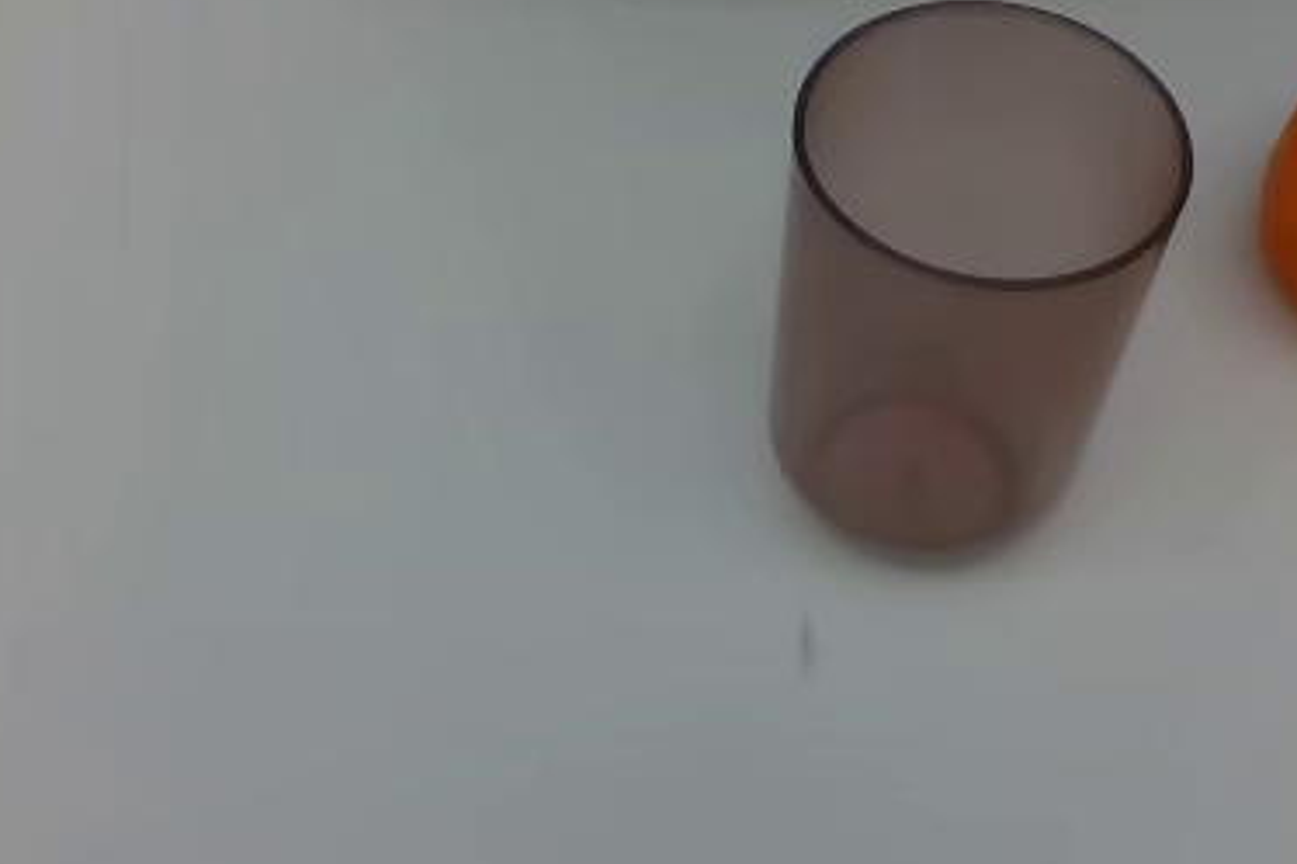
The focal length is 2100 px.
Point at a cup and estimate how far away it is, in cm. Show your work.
Pixel: (997, 164)
Endpoints: (956, 553), (1006, 3)
Size in the image = √((1006 - 956)² + (553 - 3)²) = 552 px
True size ≈ 10.9 cm
Depth = focal length · true size / size in the image = 2100 · 10.9 / 552 = 41.5 cm
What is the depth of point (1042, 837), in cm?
39.7
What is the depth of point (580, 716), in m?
0.411
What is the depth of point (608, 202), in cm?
48.6
